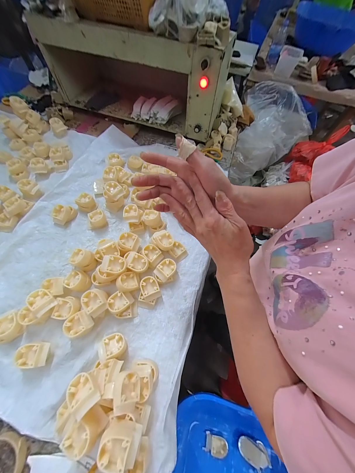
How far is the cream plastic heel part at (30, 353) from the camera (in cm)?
39.5
